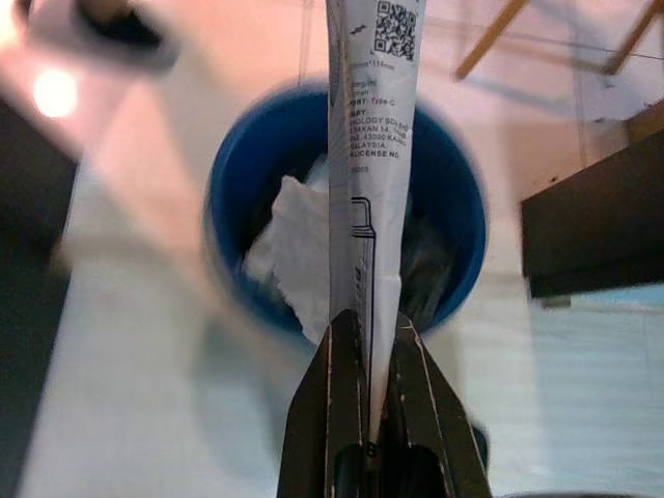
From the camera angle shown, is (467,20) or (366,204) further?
(467,20)

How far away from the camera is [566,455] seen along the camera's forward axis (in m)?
0.66

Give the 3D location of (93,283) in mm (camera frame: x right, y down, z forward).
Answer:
(-350, 52, 613)

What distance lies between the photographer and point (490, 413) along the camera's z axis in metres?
0.66

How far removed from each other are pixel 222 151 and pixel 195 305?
29.6 centimetres

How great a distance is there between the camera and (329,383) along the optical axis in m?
0.07

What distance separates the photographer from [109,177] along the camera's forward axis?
0.65m

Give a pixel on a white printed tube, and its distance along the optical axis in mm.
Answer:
[368,157], 79 mm

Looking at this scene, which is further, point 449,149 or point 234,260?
point 449,149

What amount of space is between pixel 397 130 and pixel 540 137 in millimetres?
883

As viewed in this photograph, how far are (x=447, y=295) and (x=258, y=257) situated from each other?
19.3 centimetres

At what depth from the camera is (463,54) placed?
2.807ft

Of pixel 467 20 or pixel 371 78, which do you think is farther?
pixel 467 20

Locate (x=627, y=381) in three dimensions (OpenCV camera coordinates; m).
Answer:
(0.491, 0.225, 0.714)

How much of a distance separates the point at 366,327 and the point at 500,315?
2.265 feet

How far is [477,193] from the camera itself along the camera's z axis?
0.45 m

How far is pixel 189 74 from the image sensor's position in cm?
72.3

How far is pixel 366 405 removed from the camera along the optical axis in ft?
0.24
